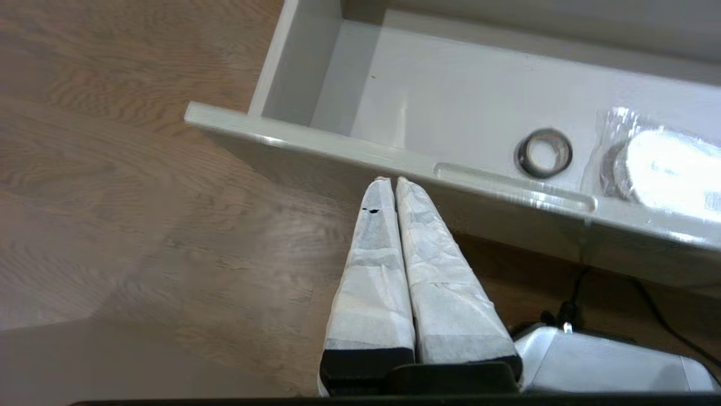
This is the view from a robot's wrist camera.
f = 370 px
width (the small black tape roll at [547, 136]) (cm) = 7.4
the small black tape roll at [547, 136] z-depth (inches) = 19.4
